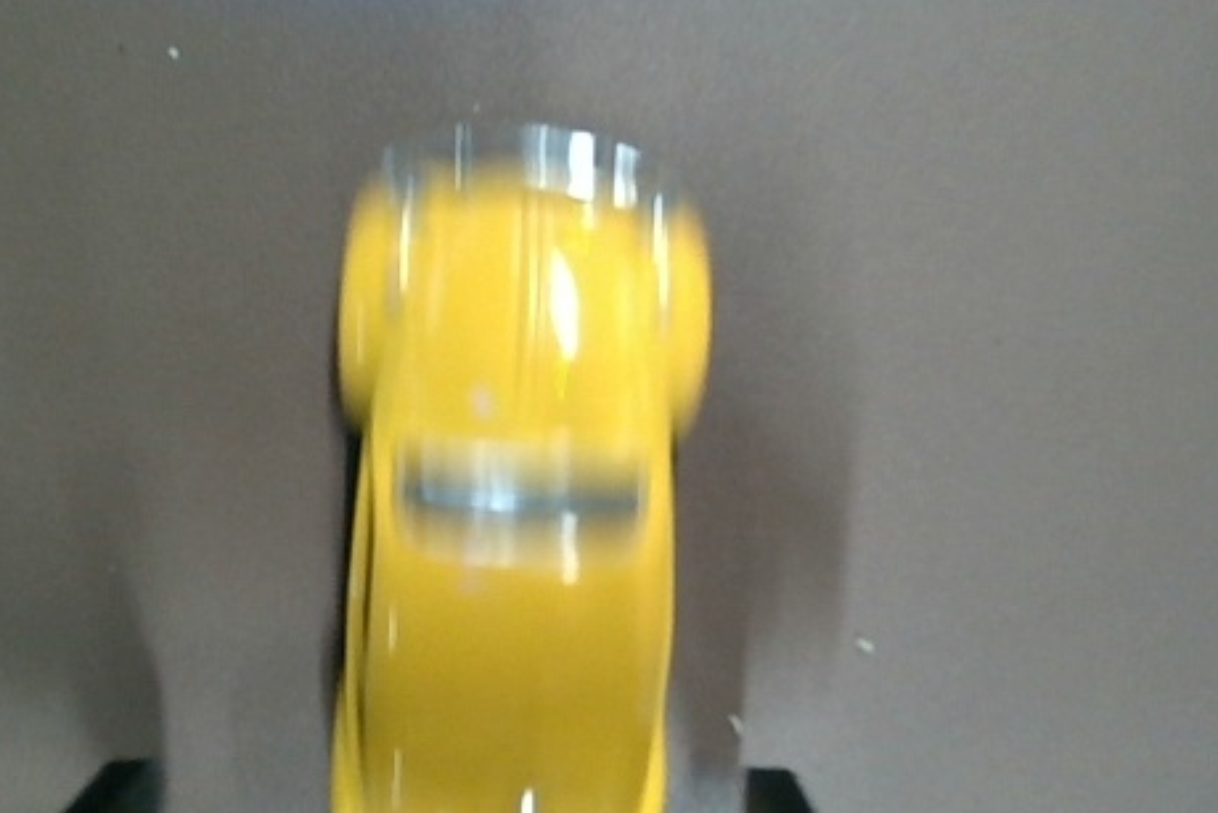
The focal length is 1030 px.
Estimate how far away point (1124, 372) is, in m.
0.149
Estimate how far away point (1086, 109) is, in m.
0.143
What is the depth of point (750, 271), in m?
0.145
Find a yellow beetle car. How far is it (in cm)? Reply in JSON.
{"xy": [525, 284], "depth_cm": 11.8}
